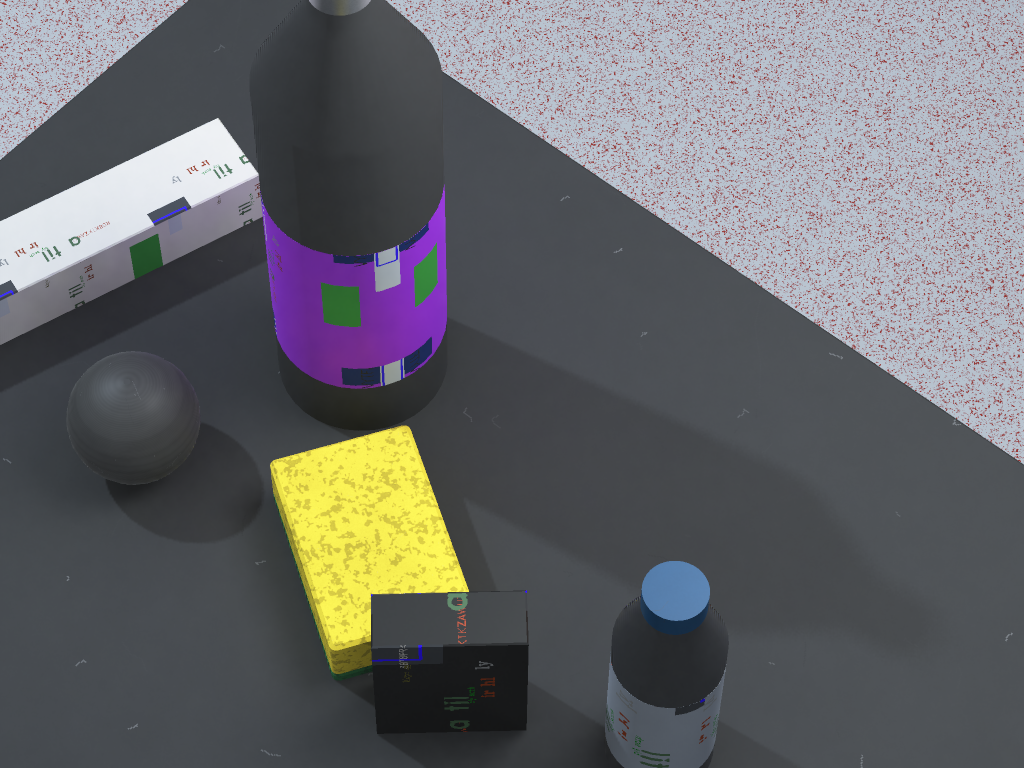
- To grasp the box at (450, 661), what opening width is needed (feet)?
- ~0.2ft
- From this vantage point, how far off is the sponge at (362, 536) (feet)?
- ~4.8ft
